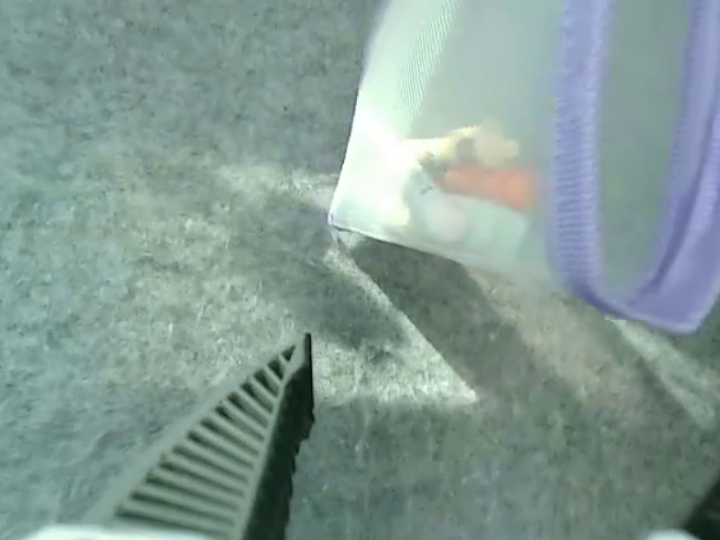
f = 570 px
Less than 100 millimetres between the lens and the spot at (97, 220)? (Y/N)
N
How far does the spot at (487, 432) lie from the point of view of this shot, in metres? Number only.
0.310
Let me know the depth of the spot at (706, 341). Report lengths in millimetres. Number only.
375
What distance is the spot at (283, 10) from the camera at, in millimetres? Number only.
372
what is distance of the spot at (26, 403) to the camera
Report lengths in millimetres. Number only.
252
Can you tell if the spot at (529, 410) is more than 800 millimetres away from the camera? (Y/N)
N
